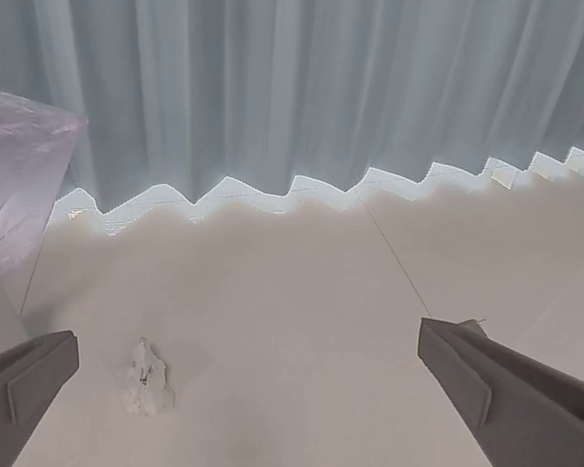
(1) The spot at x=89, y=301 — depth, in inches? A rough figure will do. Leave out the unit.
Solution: 26
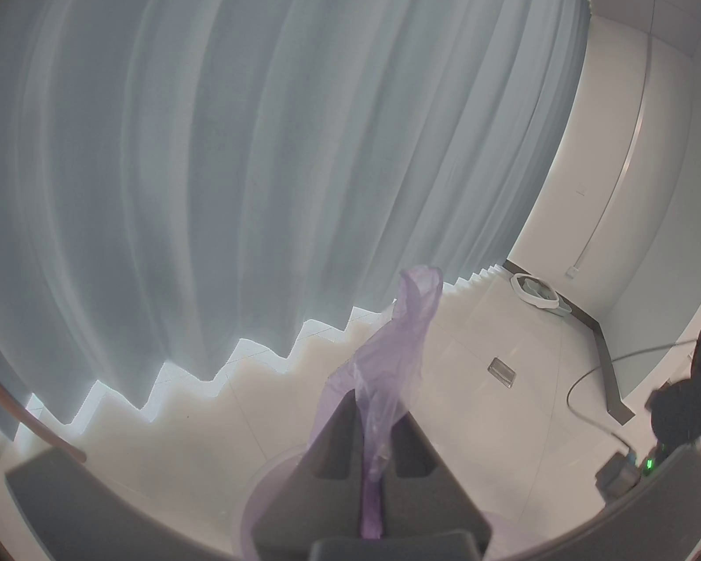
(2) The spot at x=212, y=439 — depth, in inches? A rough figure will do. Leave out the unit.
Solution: 16
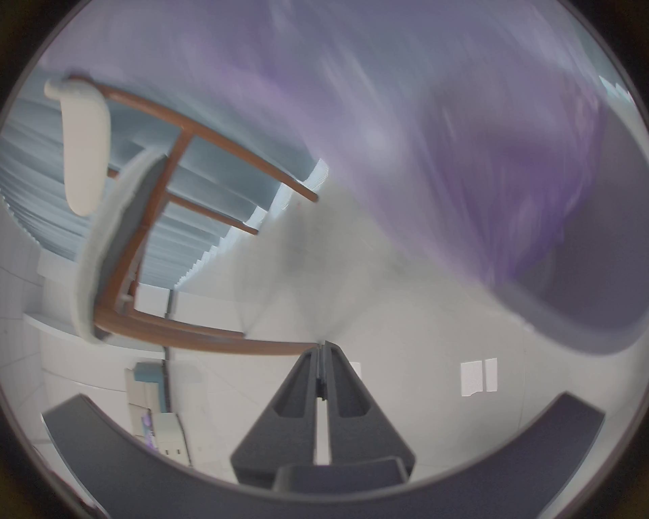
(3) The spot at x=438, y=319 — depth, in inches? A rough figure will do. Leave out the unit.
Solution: 10
